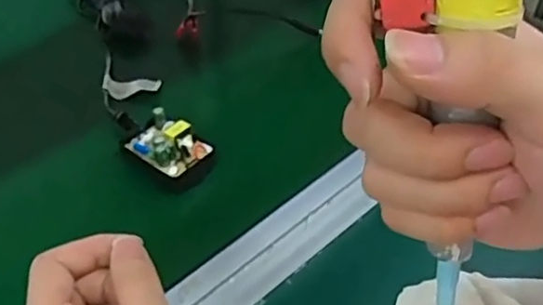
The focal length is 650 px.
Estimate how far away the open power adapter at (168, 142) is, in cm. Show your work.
Endpoints: (153, 108), (209, 155)
True size ≈ 4.9 cm
Size in the image = √((209 - 153)² + (155 - 108)²) = 73 px
Depth = focal length × true size / size in the image = 650 × 4.9 / 73 = 43.6 cm
